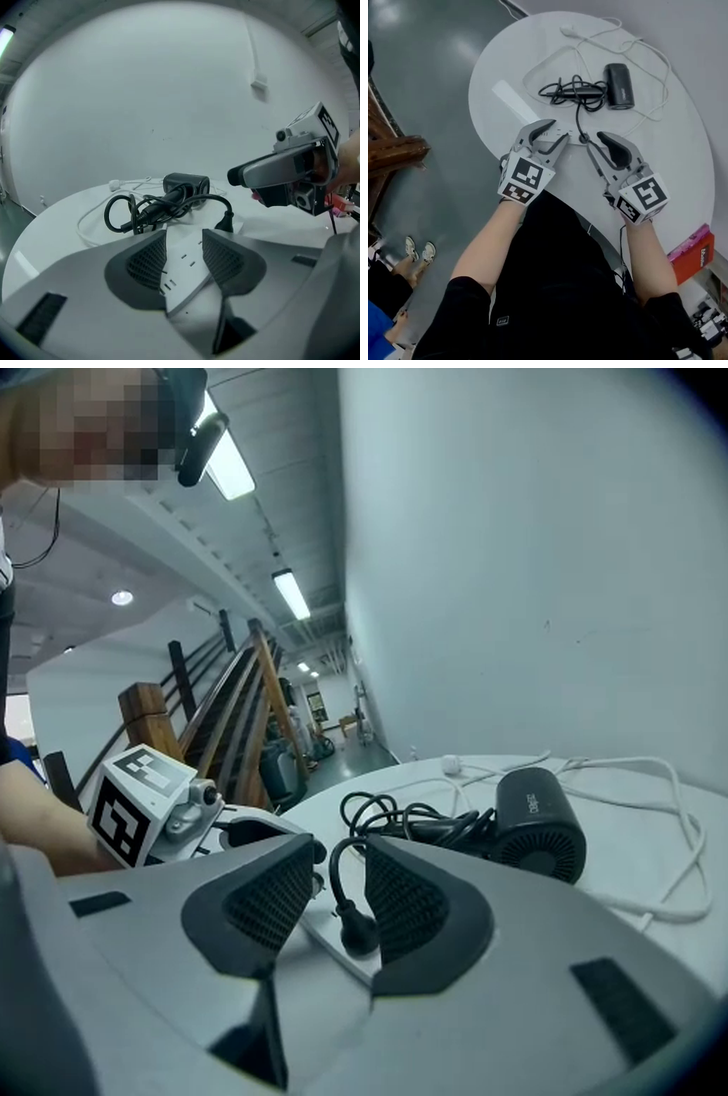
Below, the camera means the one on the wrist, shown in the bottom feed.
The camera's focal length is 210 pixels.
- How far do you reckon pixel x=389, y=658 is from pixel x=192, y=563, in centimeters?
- ~175.9 centimeters
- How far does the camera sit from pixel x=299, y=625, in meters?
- Depth: 3.340 meters.
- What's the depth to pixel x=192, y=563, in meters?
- Roughly 1.096 meters from the viewpoint.
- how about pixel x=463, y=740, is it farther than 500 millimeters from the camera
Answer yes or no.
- yes
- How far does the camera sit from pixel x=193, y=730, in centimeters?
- It's 100.5 centimeters away.
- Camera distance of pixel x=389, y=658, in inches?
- Roughly 59.5 inches from the viewpoint.
